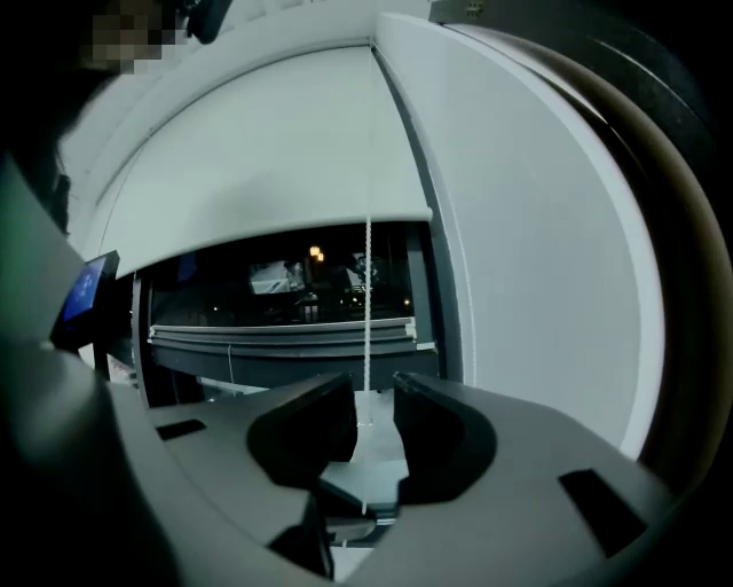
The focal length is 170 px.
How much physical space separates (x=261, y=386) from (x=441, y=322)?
380mm

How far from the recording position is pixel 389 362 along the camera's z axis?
30.5 cm

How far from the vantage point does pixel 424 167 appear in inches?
12.53

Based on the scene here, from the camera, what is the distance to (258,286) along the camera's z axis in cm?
33.0

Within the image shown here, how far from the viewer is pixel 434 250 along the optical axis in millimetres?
289

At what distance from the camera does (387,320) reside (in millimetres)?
311

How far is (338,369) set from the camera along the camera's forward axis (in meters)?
0.303

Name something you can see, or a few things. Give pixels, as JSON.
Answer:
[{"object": "blind", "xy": [262, 159]}, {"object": "chain", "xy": [368, 299]}]

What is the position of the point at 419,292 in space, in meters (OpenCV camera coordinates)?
(0.095, 0.006, 0.308)

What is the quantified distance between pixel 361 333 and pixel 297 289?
151mm

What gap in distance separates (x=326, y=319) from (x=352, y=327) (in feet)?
0.164

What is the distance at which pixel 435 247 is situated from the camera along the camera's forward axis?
0.950 ft

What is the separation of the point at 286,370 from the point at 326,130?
500 millimetres

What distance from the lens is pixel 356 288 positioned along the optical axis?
324mm

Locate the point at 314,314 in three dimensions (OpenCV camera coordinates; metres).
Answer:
(-0.101, 0.048, 0.320)
